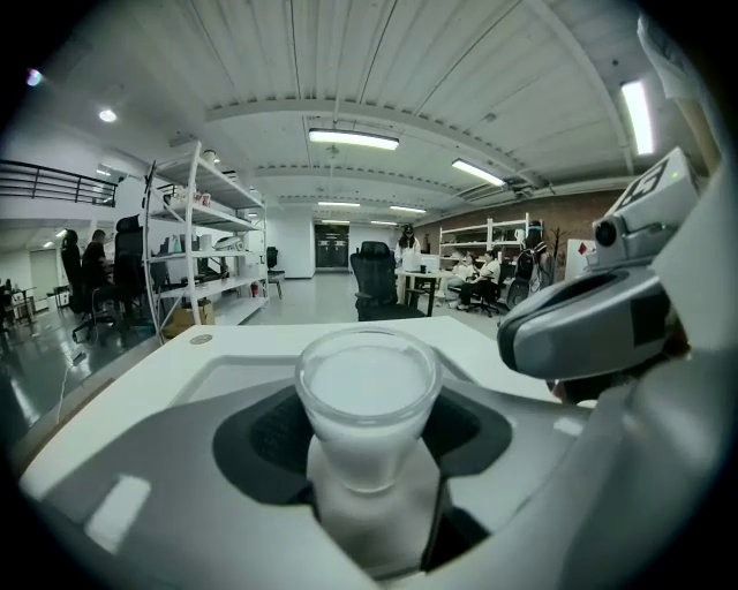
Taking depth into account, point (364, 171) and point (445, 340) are 146.1 inches apart.
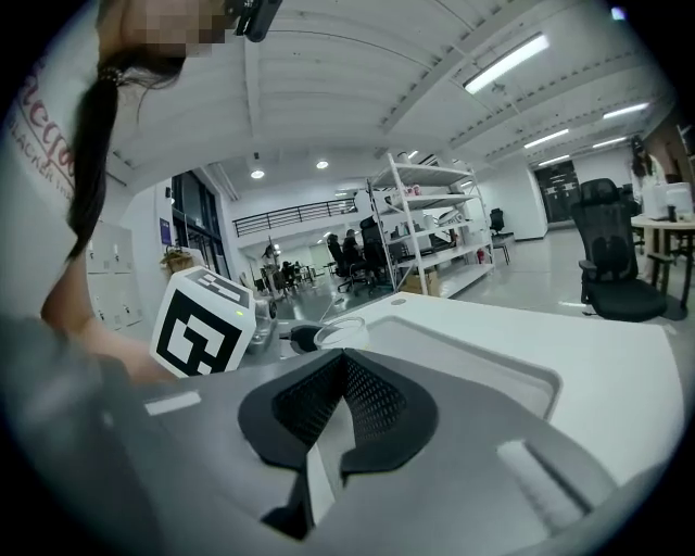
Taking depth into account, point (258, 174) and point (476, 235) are 261.7 inches apart.
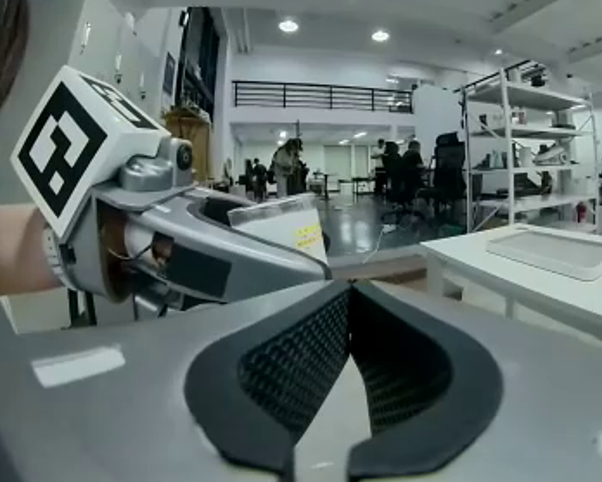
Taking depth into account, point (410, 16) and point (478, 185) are 76.0 inches apart.
